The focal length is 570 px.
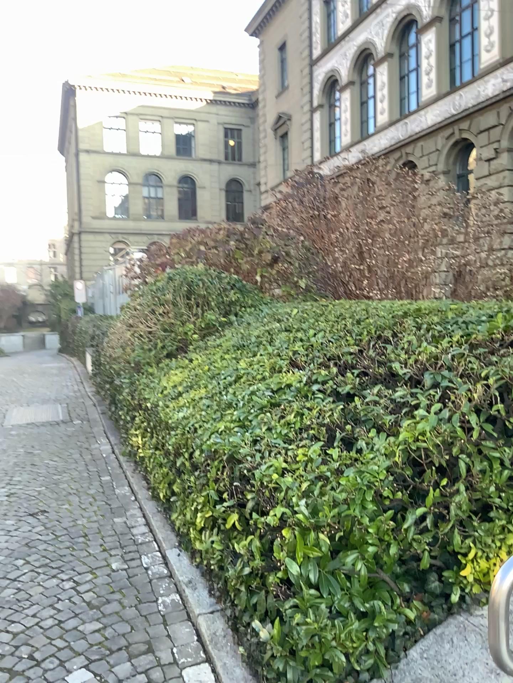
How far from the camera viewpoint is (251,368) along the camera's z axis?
13.2 ft

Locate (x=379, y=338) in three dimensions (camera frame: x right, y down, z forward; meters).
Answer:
(0.76, 0.03, 3.47)

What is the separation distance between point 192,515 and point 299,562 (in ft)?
3.95

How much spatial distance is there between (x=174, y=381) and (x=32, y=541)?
1651 millimetres

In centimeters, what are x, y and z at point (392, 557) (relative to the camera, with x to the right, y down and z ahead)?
(52, 84, 213)

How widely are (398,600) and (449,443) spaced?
25.4 inches

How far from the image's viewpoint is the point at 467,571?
221cm

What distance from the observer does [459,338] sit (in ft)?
9.81

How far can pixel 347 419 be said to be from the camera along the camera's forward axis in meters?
2.65

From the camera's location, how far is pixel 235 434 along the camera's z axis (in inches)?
121

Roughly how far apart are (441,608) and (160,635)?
1.31 m

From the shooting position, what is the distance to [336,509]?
6.95 ft

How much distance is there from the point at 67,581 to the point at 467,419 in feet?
7.91

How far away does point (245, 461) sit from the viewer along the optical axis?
107 inches

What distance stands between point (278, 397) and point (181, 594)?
1177 millimetres

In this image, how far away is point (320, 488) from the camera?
2221mm

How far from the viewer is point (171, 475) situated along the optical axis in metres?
3.88

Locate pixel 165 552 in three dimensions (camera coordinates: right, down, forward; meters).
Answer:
(-0.56, 1.38, 3.58)
